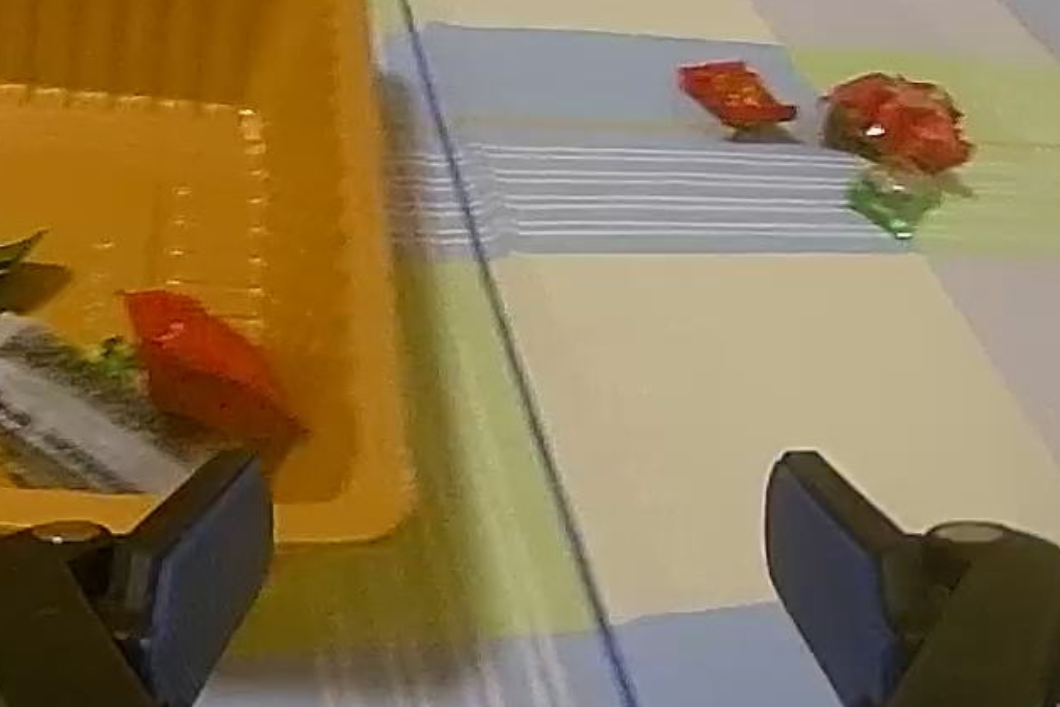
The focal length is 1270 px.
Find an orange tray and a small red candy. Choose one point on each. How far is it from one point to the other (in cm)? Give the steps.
Orange tray: pixel (157, 95), depth ≈ 46.3 cm
Small red candy: pixel (205, 368), depth ≈ 30.4 cm
Difference across the image ≈ 9.7 cm
Depth difference = 46.3 - 30.4 = 15.9 cm
Distance = √(difference across the image² + depth difference²) = √(9.7² + 15.9²) = 18.6 cm
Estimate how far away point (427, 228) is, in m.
0.441
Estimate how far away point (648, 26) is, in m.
0.580
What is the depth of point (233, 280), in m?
0.399
